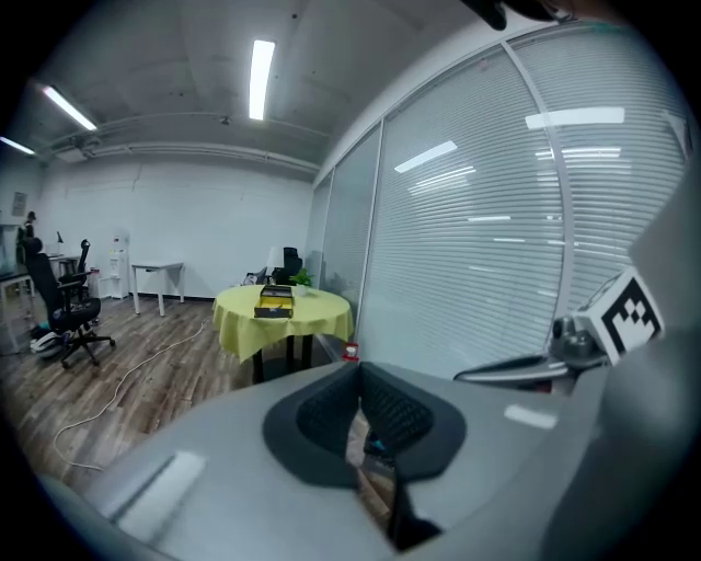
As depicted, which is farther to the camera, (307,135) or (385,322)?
(307,135)

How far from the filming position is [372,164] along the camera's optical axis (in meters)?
1.231

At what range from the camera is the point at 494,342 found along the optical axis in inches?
18.55

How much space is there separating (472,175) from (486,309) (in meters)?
0.562

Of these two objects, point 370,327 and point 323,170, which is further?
point 323,170

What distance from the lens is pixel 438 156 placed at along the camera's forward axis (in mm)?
692

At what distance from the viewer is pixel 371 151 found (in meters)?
1.252

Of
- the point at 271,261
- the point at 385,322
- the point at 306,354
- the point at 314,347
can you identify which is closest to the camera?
the point at 385,322

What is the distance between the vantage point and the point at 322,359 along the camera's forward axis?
161.6 cm

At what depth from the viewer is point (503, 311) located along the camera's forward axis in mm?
460

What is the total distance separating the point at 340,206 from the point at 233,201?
91.08 inches

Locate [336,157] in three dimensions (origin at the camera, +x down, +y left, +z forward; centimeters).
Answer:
(-171.1, 22.0, 199.2)

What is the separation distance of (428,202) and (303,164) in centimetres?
276.9

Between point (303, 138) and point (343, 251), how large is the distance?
107.01 inches

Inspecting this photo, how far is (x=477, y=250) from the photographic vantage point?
0.560 metres

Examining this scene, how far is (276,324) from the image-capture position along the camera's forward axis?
0.763 m

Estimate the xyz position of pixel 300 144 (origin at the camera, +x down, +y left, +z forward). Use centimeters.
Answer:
(-267.7, 102.2, 264.0)

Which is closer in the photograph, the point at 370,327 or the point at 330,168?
the point at 370,327

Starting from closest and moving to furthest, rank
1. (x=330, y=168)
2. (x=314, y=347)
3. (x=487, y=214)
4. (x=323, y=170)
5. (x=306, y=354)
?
1. (x=487, y=214)
2. (x=306, y=354)
3. (x=314, y=347)
4. (x=330, y=168)
5. (x=323, y=170)

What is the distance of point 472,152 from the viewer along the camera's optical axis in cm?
53.2

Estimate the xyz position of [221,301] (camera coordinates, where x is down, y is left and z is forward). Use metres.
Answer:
(0.137, 0.808, 0.863)

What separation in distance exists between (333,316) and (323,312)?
69mm

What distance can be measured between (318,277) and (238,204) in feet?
7.214
